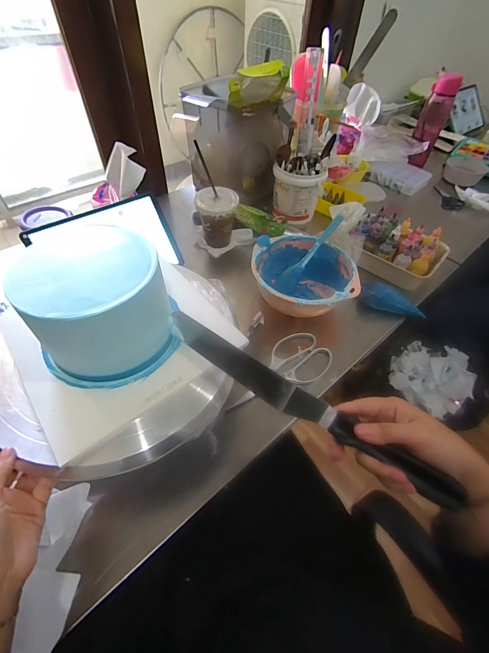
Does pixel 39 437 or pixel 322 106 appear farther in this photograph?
pixel 322 106

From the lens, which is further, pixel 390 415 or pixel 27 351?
pixel 27 351

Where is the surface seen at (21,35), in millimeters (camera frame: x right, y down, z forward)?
(-1320, -1721, 1748)

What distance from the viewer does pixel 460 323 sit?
1.084 m

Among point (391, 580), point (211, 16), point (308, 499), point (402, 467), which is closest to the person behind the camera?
point (402, 467)

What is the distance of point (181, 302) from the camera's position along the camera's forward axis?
0.378 meters

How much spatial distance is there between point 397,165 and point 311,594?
107.6 centimetres

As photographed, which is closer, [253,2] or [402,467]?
[402,467]

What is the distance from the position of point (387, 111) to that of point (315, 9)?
0.434 metres

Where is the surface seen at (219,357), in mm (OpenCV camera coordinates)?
(-26, 32, 302)

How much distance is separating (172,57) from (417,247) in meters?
2.247

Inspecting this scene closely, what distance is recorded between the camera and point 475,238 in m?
0.818

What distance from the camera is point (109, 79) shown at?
707 mm

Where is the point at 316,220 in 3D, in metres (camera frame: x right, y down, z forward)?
(0.186, -0.273, 0.760)

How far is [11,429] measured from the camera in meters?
0.275

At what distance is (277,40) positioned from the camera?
1811 mm

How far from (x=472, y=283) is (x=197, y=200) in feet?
3.354

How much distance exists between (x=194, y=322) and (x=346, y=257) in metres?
0.362

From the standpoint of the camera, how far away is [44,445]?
267 millimetres

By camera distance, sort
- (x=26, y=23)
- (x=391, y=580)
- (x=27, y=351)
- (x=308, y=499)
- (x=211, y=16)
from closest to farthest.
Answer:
1. (x=27, y=351)
2. (x=391, y=580)
3. (x=308, y=499)
4. (x=26, y=23)
5. (x=211, y=16)

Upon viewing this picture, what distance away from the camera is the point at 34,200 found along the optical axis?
80.12 inches

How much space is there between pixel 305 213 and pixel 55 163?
2169 mm

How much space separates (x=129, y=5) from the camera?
2.101ft
